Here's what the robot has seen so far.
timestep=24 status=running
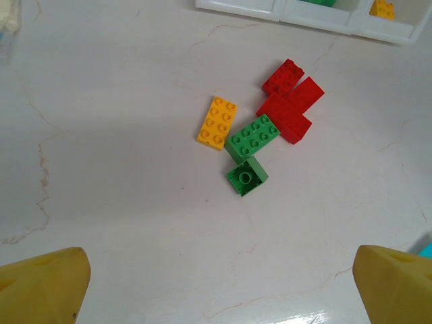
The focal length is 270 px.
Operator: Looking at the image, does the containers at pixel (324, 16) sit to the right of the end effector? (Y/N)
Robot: Y
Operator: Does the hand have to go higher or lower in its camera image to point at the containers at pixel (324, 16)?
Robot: up
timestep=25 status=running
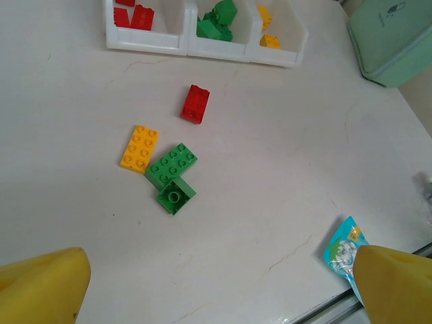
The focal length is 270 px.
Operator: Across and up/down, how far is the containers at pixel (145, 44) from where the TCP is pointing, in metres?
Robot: 0.109 to the left / 0.059 up
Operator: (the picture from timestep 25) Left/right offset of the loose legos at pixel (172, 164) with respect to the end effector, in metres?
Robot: 0.059 to the left
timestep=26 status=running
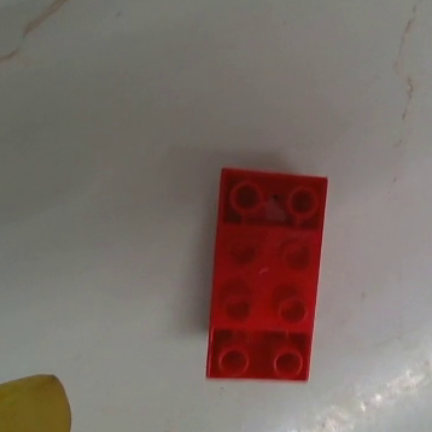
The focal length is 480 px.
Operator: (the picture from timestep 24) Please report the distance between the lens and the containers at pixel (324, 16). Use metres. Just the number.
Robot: 0.377
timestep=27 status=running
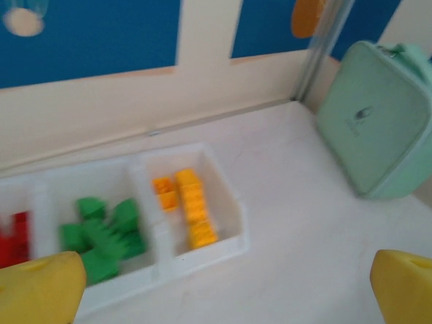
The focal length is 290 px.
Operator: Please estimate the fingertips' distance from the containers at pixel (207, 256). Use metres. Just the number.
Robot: 0.293
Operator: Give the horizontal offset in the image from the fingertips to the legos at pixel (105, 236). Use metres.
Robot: 0.155 to the left
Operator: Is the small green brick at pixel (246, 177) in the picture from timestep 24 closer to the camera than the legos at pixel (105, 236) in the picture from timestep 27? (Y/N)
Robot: Y
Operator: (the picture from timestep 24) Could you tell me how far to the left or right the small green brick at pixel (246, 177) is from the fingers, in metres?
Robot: 0.031 to the right
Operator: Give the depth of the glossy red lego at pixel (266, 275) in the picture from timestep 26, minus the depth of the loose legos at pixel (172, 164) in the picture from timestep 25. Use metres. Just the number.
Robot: -0.194
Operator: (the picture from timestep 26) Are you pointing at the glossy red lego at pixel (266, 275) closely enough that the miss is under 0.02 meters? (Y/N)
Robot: Y
